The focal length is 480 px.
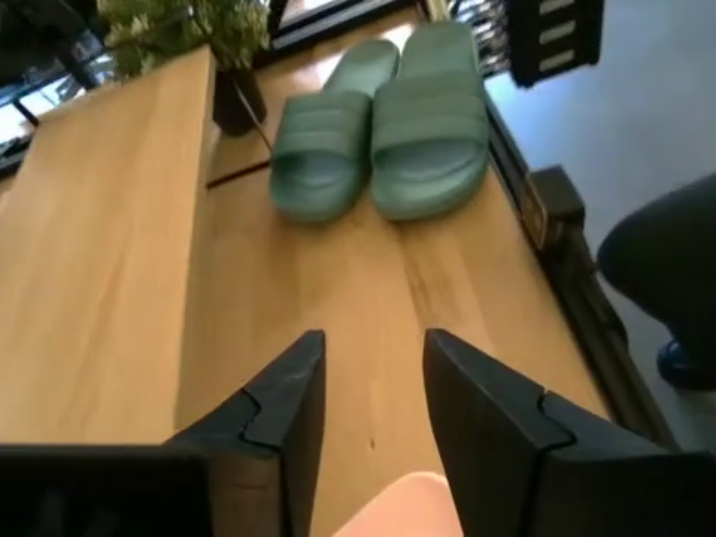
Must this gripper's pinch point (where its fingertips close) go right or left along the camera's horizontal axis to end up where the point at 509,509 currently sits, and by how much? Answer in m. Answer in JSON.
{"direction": "right", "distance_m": 0.018}

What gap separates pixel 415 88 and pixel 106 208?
292 millimetres

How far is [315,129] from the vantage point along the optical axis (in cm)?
46.9

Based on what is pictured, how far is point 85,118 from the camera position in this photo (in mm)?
430

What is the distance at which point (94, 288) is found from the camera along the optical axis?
0.284m

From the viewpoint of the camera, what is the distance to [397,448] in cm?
32.8

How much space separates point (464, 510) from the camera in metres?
0.080

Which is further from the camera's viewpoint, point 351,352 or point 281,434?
point 351,352

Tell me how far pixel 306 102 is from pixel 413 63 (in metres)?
0.114

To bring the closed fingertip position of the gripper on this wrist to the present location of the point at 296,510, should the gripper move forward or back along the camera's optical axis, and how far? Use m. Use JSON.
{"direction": "back", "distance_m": 0.032}

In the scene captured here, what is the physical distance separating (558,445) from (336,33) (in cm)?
71.5

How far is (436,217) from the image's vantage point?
0.440 m

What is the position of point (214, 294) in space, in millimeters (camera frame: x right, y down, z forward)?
(-140, 25, 459)

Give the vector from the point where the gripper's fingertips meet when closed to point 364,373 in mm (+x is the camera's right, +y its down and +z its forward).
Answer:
(3, 60, 258)

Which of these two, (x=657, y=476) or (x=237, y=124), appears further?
(x=237, y=124)

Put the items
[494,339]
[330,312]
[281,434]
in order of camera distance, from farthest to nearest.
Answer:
[330,312]
[494,339]
[281,434]

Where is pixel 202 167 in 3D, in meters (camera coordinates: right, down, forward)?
(-0.110, -0.071, 0.332)

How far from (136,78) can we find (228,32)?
10.2 centimetres

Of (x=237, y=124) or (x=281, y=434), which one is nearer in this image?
(x=281, y=434)

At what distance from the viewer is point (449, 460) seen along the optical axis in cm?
8.6

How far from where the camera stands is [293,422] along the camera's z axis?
68 millimetres

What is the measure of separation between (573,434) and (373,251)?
1.223ft

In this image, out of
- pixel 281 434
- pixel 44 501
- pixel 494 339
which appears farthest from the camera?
pixel 494 339

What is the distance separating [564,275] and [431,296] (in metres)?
0.097

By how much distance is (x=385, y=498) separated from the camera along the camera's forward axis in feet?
1.016

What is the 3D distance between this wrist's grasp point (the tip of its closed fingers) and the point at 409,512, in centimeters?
23.5

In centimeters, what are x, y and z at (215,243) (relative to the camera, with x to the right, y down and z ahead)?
(-15.1, -2.6, 50.0)
